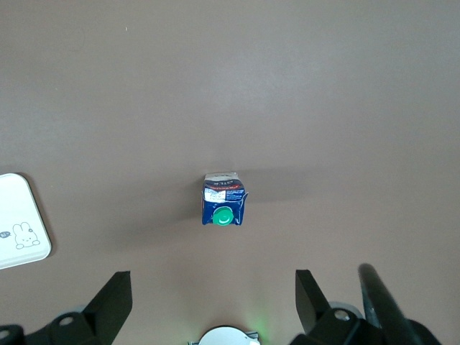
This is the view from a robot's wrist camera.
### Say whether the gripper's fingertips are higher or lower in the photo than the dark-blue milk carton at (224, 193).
lower

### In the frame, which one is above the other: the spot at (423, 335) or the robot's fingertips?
the robot's fingertips

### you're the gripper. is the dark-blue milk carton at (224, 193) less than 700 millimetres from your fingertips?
yep

